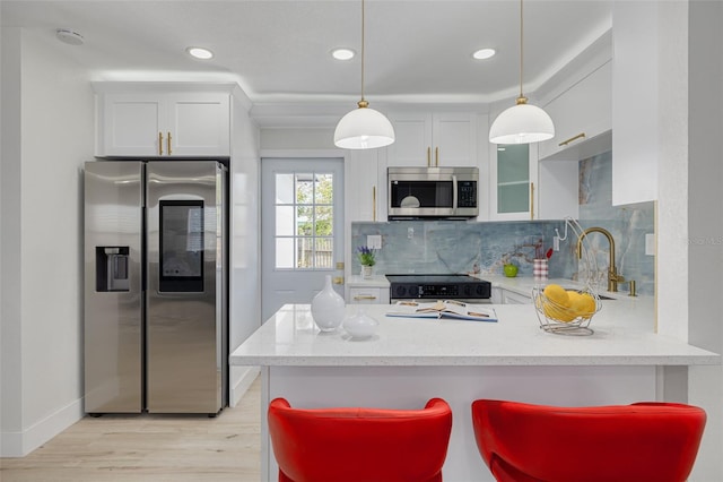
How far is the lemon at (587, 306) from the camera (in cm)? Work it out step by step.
Edge pixels: (586, 292), (586, 317)
Physical size ≈ 8.7 cm
Size in pixels = 317 − 292 = 25 px
Focal length ≈ 410 px
Depth = focal length × physical size / size in pixels = 410 × 8.7 / 25 = 142.7 cm
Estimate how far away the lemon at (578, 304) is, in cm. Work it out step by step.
Edge pixels: (573, 290), (581, 315)
Physical size ≈ 9.1 cm
Size in pixels = √((581 − 573)² + (315 − 290)²) = 26 px
Depth = focal length × physical size / size in pixels = 410 × 9.1 / 26 = 143.5 cm
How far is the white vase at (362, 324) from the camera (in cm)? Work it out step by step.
Edge pixels: (342, 324), (378, 324)
Physical size ≈ 12.1 cm
Size in pixels = 378 − 342 = 36 px
Depth = focal length × physical size / size in pixels = 410 × 12.1 / 36 = 137.8 cm
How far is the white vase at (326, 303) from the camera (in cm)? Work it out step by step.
Edge pixels: (328, 275), (328, 332)
Physical size ≈ 20.6 cm
Size in pixels = 332 − 275 = 57 px
Depth = focal length × physical size / size in pixels = 410 × 20.6 / 57 = 148.2 cm
